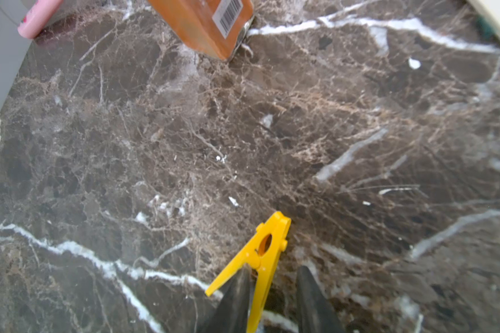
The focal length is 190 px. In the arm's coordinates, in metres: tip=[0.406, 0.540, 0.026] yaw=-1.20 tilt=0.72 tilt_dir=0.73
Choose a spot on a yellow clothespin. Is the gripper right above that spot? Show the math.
Yellow clothespin: at (263, 254)
Where the gripper would land: (272, 278)
Offset right in the image ≈ -0.004 m
Offset up in the image ≈ 0.011 m
Image right, in the arm's axes = (cos(yaw), sin(yaw)) = (cos(-1.20), sin(-1.20)) = (0.362, -0.932)
Image up, in the arm's axes = (-sin(yaw), cos(yaw)) = (0.932, 0.362)
Move = offset right × image right + offset up × image up = -0.004 × (0.362, -0.932) + 0.011 × (0.932, 0.362) = (0.009, 0.008) m
New position = tip + move = (0.406, 0.540) + (0.009, 0.008) = (0.415, 0.548) m
Distance to move = √(0.009² + 0.008²) = 0.012 m
Lined up (within 0.02 m)? 0.012 < 0.02, so yes
